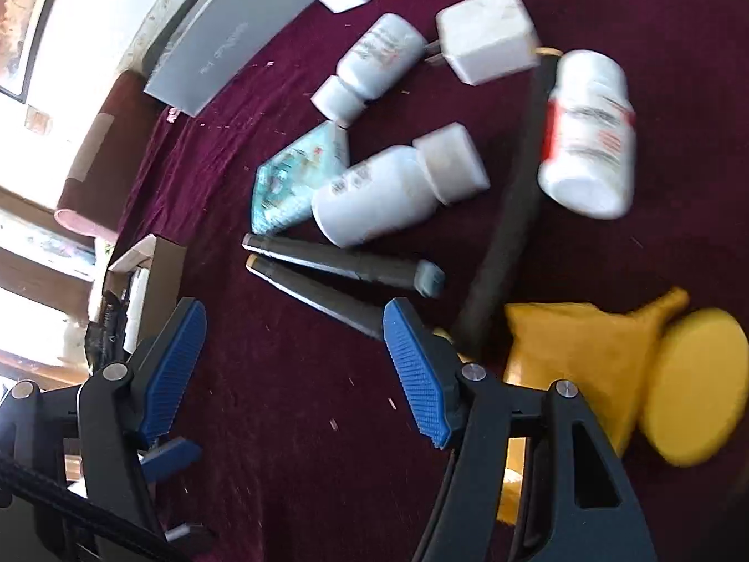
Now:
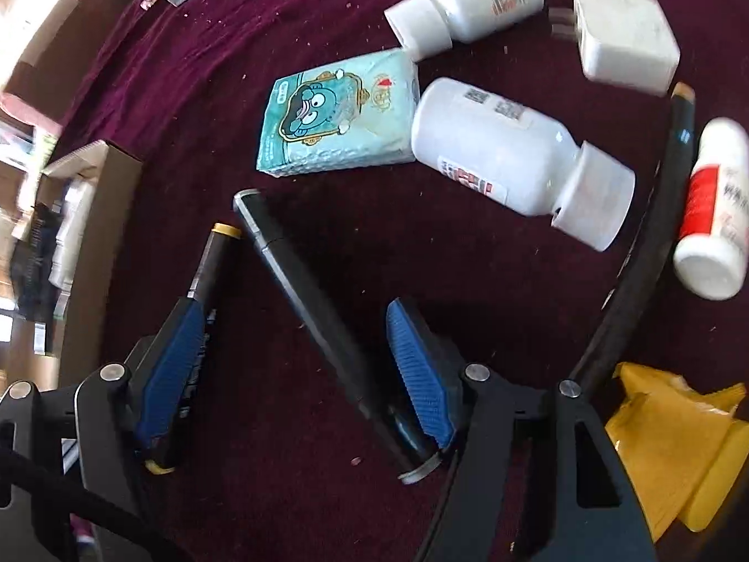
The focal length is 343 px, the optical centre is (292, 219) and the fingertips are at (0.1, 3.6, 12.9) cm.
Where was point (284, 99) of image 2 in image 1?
[264, 180]
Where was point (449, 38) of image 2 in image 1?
[361, 102]
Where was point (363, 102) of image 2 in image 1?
[306, 168]
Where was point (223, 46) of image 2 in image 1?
[231, 147]
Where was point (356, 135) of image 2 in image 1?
[302, 192]
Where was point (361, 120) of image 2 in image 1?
[305, 181]
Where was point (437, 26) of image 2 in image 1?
[347, 98]
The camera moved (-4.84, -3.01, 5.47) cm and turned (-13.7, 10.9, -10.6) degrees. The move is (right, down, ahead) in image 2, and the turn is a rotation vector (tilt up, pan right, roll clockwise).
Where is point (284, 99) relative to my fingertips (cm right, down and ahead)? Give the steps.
Same point in image 1: (264, 180)
Lens distortion: small
With the camera's turn undone = (264, 180) rotated by (13.7, -10.9, 10.6) degrees = (209, 79)
Parallax in x = 209 - 284 = -75 px
Pixels from centre = 209 - 292 = -83 px
Depth = (focal length · move right - pixels from centre · move ahead) / parallax = (343 · (-4.84) - (-83) · 5.47) / (-75) = (-1660.12 - (-454.01)) / (-75) = -1206.11 / (-75) = 16.1 cm
Right of the camera ≈ -0.4 cm
Down from the camera ≈ -5.9 cm
From the fingertips = (right, down, depth) - fingertips = (-0.4, -5.9, 16.1) - (0.1, 3.6, 12.9) = (-0.5, -9.5, 3.2) cm
Would closing now pinch that exact spot? no
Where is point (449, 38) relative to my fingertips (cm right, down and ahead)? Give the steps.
Same point in image 1: (361, 102)
Lens distortion: too large to triangulate
Estimated depth ≈ 12.5 cm
Right of the camera ≈ 7.0 cm
Down from the camera ≈ -8.0 cm
From the fingertips = (right, down, depth) - fingertips = (7.0, -8.0, 12.5) - (0.1, 3.6, 12.9) = (6.9, -11.6, -0.4) cm
Would closing now pinch that exact spot? no
